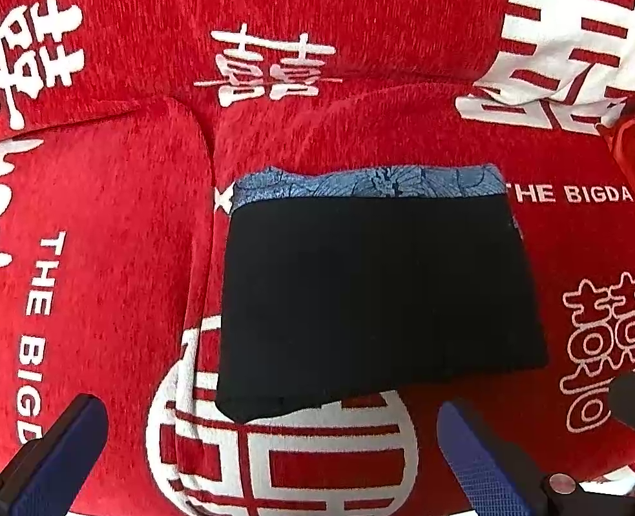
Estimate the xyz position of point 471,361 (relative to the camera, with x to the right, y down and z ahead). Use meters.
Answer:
(0.126, 0.081, 0.297)

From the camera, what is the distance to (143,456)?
0.337 m

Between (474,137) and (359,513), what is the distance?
0.470 meters

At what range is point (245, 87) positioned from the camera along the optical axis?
1.705 feet

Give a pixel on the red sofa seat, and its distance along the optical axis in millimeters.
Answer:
(112, 242), 408 millimeters

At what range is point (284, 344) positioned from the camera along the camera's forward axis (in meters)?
0.305

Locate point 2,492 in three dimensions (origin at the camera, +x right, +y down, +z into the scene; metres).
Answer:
(-0.066, 0.049, 0.054)

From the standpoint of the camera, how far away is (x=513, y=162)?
18.67 inches

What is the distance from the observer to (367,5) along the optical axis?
39.7 centimetres

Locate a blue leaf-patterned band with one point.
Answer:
(371, 183)

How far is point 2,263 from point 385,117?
513 mm

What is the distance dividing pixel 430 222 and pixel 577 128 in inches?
16.41

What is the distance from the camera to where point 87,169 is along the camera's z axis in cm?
44.7

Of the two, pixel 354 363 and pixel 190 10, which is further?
pixel 190 10

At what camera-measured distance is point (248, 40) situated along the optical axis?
43.4 centimetres

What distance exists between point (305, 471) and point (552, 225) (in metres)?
0.400

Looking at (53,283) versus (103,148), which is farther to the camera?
(103,148)

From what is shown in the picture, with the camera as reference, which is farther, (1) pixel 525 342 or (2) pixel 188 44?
(2) pixel 188 44

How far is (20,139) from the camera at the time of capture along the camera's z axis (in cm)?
47.1
